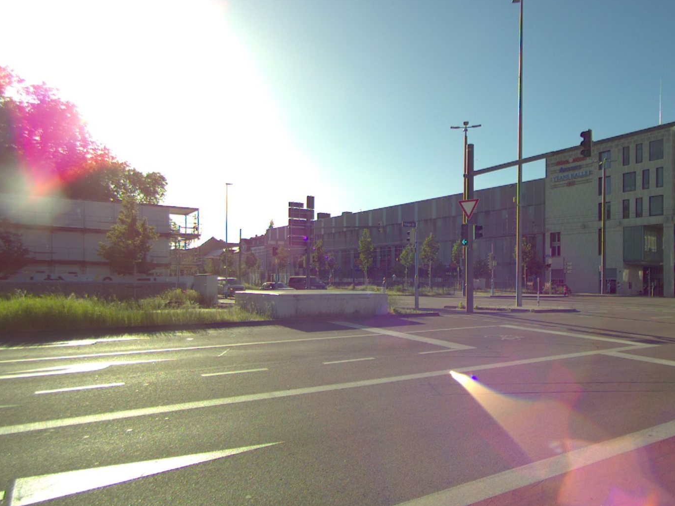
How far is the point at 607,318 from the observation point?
597 inches

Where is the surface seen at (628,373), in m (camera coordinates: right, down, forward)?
(4.24, 1.69, 6.92)

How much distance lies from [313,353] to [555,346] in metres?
4.78

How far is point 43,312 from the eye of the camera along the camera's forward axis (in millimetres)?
11005

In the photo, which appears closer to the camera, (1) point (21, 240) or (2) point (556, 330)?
(2) point (556, 330)

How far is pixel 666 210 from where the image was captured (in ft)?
203

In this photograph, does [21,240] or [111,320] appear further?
[21,240]

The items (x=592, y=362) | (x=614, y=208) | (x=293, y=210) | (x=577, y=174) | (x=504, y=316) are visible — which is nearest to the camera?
(x=592, y=362)

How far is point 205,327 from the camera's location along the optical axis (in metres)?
11.3

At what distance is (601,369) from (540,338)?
10.5 ft

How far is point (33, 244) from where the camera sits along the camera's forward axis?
140 ft

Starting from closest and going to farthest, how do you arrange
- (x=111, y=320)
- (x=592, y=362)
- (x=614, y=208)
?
(x=592, y=362)
(x=111, y=320)
(x=614, y=208)

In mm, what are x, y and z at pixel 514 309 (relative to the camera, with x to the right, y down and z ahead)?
(6799, 2085, 18489)

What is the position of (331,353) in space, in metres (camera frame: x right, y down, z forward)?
(-0.09, 1.69, 8.41)

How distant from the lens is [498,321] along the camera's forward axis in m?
13.6

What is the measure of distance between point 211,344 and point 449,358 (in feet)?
14.2

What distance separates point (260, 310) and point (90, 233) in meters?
36.9

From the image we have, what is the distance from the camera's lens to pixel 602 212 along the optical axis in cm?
6887

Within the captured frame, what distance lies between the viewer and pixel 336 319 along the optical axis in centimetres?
1351

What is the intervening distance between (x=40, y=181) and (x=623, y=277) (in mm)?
71933

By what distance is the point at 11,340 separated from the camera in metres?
9.10

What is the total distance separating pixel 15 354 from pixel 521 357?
26.8ft

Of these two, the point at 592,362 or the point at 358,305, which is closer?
the point at 592,362
